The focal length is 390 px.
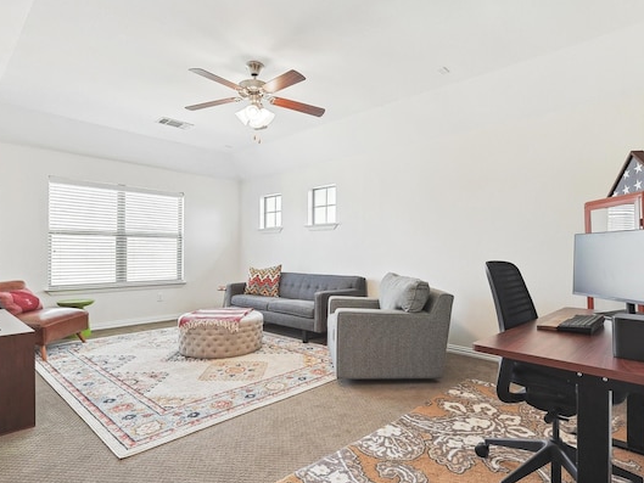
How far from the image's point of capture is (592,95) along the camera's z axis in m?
3.35

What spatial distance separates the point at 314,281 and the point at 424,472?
3.70m

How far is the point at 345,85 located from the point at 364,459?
3.23m

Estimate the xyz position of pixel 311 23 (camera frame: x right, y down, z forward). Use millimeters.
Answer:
(-76, -1574, 2769)

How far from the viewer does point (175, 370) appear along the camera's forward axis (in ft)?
12.1

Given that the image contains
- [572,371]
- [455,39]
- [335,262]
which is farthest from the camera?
[335,262]

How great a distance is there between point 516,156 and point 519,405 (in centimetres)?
240

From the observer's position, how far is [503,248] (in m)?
3.95

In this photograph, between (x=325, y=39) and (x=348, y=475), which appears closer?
(x=348, y=475)

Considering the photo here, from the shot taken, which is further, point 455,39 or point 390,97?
point 390,97

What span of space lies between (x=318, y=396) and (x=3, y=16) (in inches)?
135

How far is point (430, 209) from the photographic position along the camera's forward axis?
454 cm

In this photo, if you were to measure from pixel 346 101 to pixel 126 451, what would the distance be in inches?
144

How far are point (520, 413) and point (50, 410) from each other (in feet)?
11.0

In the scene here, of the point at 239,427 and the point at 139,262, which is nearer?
the point at 239,427

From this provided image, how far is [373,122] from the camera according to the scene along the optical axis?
466 cm

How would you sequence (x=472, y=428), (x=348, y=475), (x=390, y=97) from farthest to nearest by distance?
(x=390, y=97)
(x=472, y=428)
(x=348, y=475)

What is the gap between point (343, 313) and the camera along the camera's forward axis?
338cm

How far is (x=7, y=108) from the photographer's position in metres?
4.49

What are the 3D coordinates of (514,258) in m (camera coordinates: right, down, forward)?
(1.96, 0.17, 3.87)

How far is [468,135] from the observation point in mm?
4230

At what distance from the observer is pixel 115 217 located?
587 cm

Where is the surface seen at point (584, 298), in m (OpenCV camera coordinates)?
(2.37, 0.51, 3.42)
